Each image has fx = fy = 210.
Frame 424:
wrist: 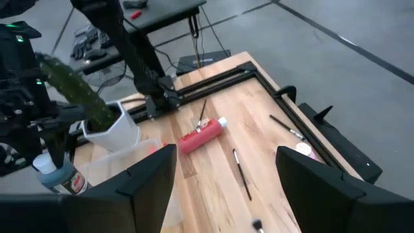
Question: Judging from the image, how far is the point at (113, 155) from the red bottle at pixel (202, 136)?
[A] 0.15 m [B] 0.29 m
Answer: [B]

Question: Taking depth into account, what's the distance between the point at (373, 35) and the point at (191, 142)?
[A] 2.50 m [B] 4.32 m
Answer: [A]

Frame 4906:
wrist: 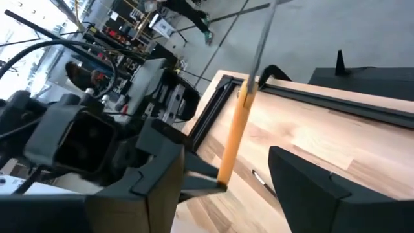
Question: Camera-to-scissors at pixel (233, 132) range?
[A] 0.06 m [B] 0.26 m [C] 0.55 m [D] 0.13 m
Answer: [D]

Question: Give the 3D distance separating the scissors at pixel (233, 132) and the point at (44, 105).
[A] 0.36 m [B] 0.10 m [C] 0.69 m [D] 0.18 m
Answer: [D]

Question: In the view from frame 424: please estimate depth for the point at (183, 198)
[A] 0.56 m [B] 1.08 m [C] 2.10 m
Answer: [A]

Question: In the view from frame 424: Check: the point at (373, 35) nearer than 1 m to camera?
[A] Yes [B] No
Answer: [B]

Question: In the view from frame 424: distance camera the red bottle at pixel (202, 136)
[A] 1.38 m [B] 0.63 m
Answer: [B]

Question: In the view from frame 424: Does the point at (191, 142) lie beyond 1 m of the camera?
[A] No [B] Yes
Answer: [A]

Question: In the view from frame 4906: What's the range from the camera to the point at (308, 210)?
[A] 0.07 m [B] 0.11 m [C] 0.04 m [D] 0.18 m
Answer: [A]

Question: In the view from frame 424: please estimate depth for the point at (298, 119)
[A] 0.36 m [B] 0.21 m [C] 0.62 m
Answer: [C]

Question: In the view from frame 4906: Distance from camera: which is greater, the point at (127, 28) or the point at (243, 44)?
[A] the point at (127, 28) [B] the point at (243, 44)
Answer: [A]

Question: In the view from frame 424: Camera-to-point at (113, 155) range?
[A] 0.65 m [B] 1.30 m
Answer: [A]

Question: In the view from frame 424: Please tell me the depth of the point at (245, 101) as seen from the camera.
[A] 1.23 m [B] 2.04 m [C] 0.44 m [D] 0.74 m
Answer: [D]

